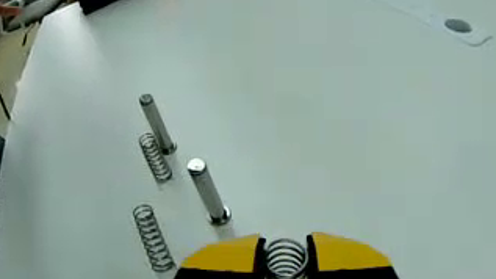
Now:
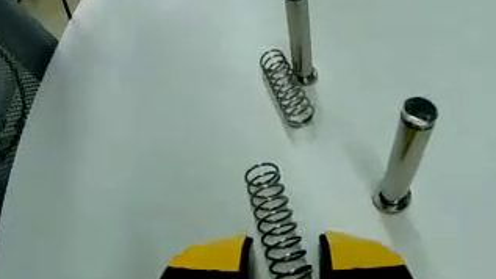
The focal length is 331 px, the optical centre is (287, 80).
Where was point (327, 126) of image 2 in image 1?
[187, 176]
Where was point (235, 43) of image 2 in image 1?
[129, 128]
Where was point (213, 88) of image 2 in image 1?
[118, 163]
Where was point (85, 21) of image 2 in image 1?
[22, 119]
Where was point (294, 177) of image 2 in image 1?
[169, 211]
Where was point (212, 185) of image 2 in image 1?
[123, 223]
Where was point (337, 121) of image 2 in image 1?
[193, 172]
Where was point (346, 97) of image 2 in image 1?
[199, 156]
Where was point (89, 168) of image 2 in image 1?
[49, 226]
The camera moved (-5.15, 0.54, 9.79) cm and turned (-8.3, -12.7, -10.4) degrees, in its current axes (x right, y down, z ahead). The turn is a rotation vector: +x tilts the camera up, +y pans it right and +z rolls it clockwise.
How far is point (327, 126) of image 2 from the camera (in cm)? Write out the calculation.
Same point in image 1: (187, 176)
Lens distortion: too large to triangulate
Depth by eye ≈ 16.6 cm
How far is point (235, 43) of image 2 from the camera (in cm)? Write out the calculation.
Same point in image 1: (129, 128)
Lens distortion: too large to triangulate
Depth by eye ≈ 22.8 cm
